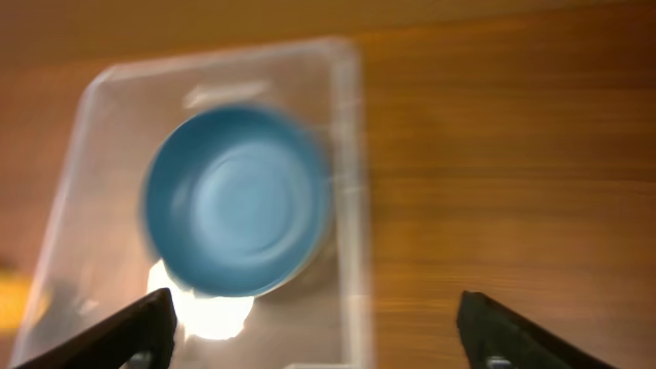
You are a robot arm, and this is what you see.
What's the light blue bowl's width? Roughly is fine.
about 19 centimeters

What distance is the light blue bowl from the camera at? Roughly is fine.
about 38 centimeters

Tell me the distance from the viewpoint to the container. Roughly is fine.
about 35 centimeters

